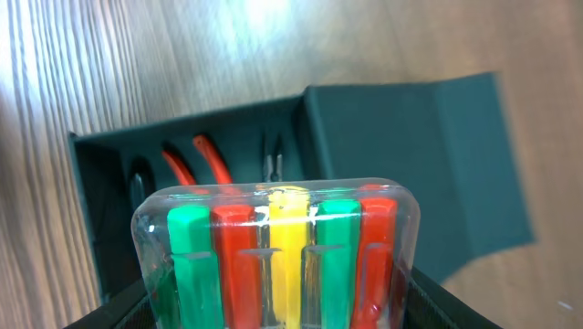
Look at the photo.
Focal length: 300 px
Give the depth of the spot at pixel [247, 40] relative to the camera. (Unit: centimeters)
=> 30.8 centimeters
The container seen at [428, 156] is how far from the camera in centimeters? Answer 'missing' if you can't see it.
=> 30.2 centimeters
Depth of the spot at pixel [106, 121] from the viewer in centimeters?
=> 28.8 centimeters
